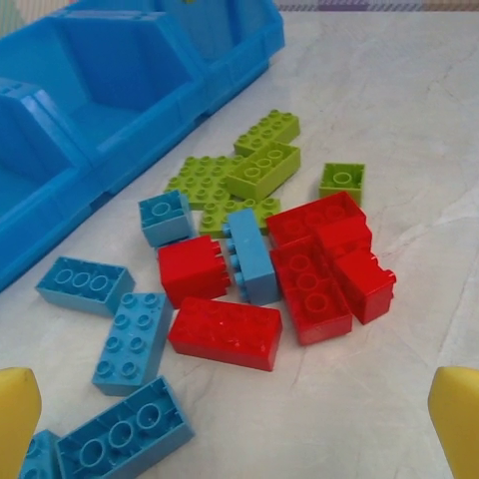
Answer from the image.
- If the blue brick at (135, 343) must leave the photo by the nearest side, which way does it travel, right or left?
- left
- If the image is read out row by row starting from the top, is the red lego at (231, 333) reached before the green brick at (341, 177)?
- no
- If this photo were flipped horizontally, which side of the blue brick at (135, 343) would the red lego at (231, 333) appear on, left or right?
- left
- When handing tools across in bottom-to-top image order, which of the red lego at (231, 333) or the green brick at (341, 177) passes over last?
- the green brick
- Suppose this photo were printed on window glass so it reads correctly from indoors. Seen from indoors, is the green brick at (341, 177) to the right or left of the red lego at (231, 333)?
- right
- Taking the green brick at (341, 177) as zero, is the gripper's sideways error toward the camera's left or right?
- left
